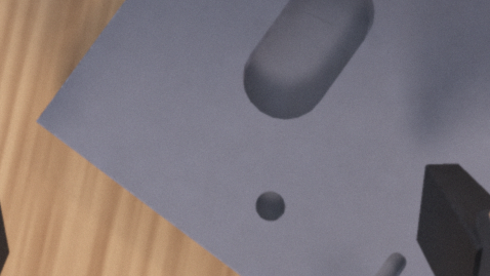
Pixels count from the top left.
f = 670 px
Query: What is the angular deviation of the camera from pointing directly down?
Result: Around 4 deg.
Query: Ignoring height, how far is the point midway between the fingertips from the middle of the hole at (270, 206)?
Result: Around 0.012 m.
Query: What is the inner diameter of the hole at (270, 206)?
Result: Around 0.007 m.
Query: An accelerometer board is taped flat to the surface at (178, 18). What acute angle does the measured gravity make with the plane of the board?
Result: Around 90 deg.
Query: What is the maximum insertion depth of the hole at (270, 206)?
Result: Around 0.005 m.
